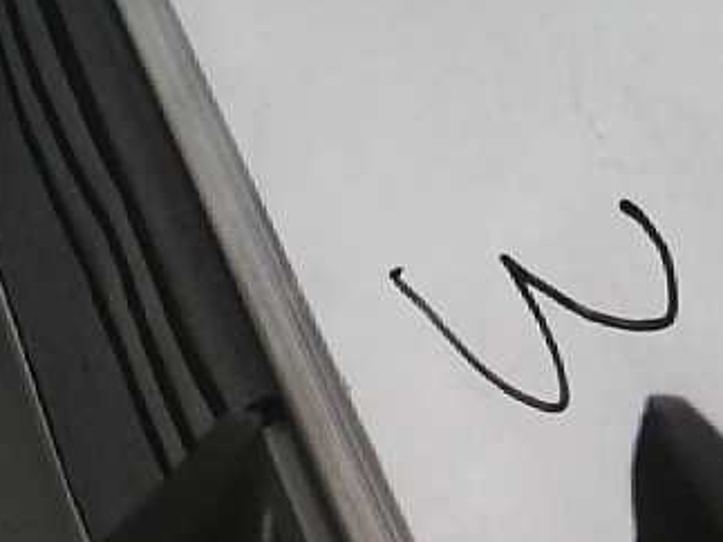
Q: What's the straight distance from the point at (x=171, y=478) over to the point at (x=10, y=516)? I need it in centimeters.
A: Roughly 109.8 cm
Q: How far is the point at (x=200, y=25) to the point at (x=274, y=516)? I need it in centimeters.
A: Roughly 21.5 cm
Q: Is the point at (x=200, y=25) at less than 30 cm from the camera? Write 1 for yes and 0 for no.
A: 0
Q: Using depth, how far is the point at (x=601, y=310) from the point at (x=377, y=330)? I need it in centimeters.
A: Roughly 7.5 cm
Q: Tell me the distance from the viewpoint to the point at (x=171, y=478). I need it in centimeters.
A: Roughly 9.9 cm
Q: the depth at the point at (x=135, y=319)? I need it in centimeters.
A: Roughly 55.2 cm
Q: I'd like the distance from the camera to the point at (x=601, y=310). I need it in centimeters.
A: Roughly 31.1 cm
